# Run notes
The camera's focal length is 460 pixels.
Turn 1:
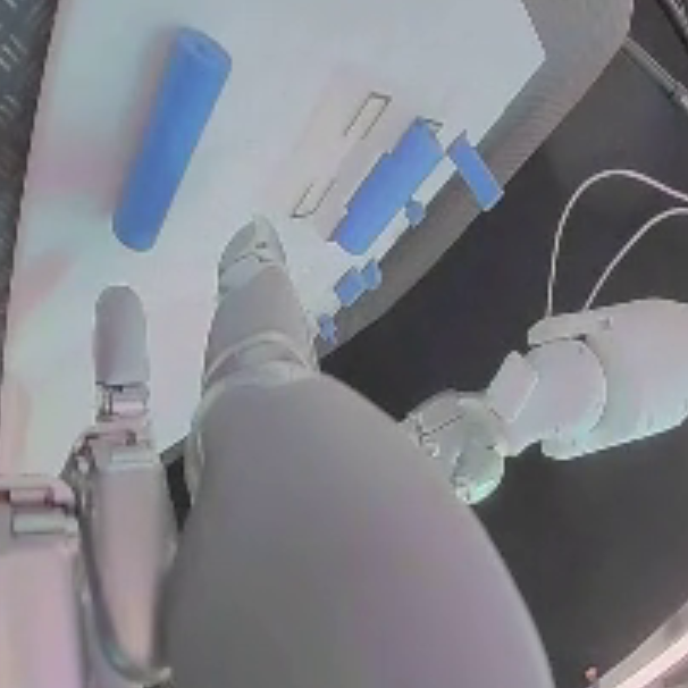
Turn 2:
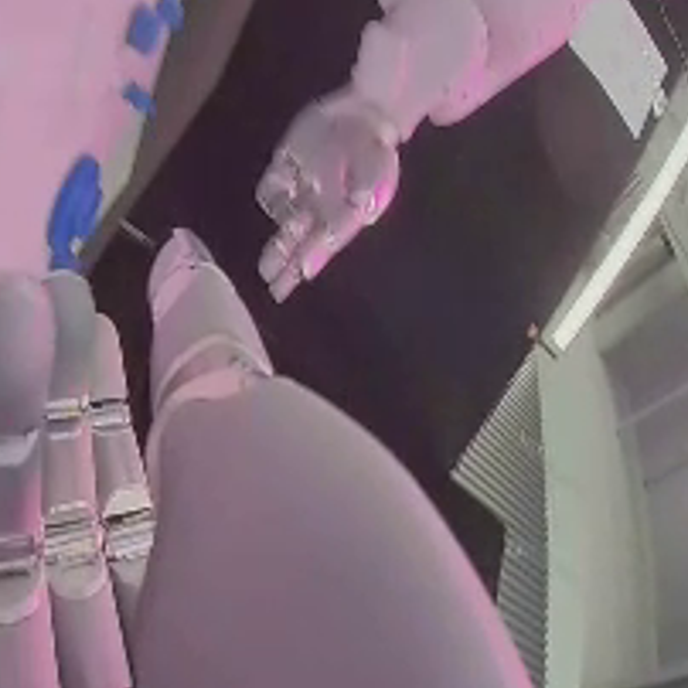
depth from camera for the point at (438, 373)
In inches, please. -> 50.4
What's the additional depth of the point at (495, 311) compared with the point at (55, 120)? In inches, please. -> 40.6
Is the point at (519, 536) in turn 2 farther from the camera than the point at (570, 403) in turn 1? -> Yes
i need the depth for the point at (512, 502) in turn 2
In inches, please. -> 67.3
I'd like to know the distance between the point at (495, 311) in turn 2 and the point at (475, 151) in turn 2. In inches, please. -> 13.2
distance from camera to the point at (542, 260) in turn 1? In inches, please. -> 32.4
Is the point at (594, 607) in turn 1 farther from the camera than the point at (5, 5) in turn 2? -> Yes
